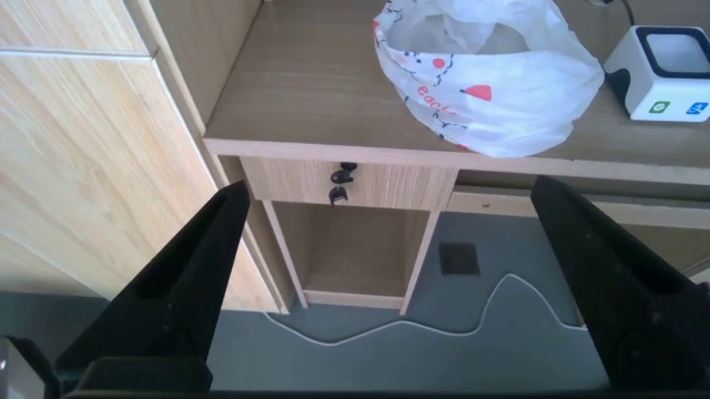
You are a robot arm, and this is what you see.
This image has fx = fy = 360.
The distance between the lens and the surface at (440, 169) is 18.9in.
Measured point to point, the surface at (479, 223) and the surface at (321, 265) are 22.3in apart.
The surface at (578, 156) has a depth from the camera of 17.4in.
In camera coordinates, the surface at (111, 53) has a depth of 13.9in.
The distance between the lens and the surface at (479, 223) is 48.2in.
